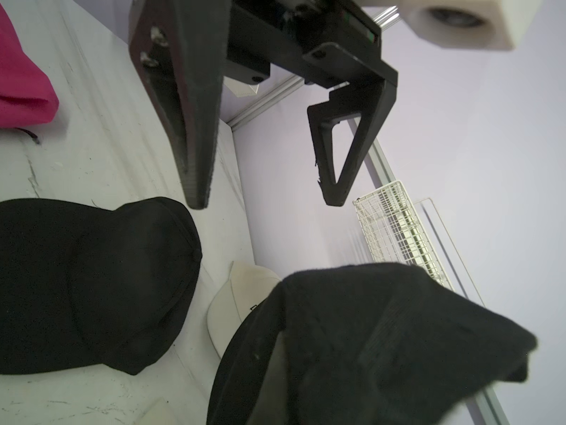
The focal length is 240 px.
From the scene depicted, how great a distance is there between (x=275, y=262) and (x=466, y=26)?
607 millimetres

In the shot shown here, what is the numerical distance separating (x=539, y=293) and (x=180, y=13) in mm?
567

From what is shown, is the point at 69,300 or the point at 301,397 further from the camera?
the point at 69,300

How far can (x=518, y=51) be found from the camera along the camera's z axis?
1.513 feet

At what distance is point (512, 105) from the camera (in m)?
0.445

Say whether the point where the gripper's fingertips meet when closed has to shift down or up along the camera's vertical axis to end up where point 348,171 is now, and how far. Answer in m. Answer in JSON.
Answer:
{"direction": "up", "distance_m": 0.074}

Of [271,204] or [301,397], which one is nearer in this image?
[301,397]

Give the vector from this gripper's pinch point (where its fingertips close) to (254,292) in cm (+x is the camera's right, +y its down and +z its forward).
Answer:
(-6.5, 11.4, 43.0)

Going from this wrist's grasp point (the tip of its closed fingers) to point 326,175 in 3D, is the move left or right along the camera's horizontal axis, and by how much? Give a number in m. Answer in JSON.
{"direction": "right", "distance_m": 0.027}

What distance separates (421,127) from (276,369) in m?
0.599

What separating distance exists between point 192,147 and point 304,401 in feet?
0.285

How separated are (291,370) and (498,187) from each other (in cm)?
54.6

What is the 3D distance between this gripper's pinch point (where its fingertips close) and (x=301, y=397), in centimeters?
3.4

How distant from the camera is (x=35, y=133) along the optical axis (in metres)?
0.332

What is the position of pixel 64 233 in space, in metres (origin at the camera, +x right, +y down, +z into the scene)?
(-0.258, 0.024, 0.296)

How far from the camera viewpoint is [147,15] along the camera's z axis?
8.7cm

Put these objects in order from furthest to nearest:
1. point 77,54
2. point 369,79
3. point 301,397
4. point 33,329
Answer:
point 77,54, point 33,329, point 369,79, point 301,397

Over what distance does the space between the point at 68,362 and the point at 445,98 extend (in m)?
0.748

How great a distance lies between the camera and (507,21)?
70 millimetres

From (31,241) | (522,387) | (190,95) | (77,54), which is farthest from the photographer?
(77,54)

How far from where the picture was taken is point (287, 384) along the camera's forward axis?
6.6 centimetres

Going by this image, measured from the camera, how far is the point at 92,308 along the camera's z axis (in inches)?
10.56

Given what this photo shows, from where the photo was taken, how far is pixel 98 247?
288 mm

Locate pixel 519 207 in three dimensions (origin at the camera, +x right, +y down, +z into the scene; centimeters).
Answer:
(42.4, -0.9, 40.6)

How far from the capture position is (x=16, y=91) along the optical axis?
0.285m

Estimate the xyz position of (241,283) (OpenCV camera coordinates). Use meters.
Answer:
(-0.091, 0.145, 0.536)

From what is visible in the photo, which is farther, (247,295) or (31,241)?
(247,295)
